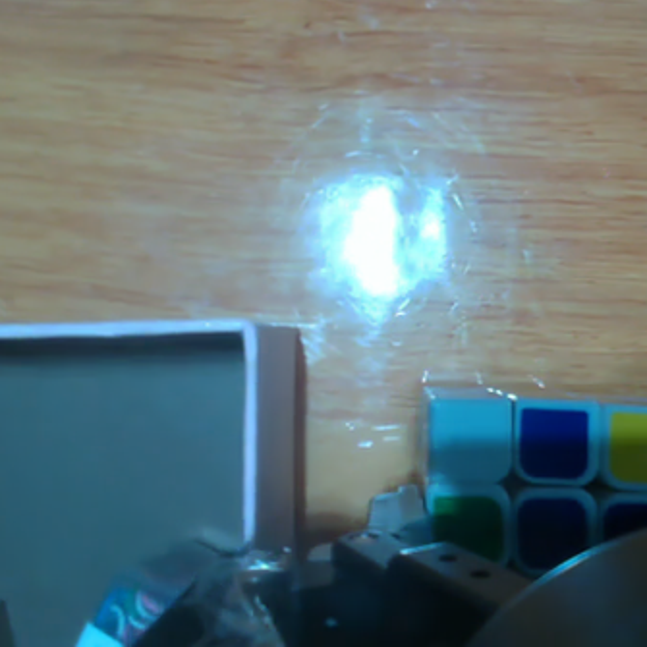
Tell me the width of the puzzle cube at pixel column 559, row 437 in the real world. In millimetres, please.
19 millimetres

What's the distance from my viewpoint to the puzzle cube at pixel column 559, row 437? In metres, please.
0.189 metres

